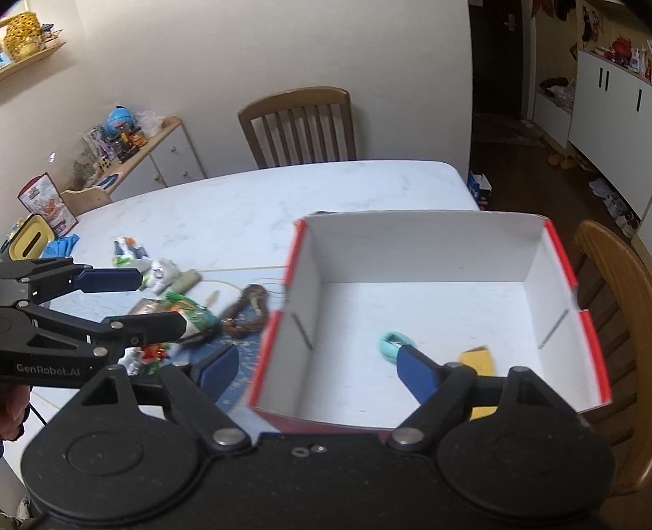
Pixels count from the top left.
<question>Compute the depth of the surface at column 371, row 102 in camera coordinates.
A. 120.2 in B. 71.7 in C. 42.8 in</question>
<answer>C</answer>
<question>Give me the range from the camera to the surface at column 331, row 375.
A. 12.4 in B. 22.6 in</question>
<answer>A</answer>
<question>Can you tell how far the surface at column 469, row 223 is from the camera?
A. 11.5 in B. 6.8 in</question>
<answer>A</answer>
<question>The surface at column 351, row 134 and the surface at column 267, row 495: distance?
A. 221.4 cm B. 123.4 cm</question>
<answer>B</answer>
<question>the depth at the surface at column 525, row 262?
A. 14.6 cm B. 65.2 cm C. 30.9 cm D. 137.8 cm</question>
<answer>C</answer>
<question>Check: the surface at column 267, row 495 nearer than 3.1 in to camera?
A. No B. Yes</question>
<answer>B</answer>
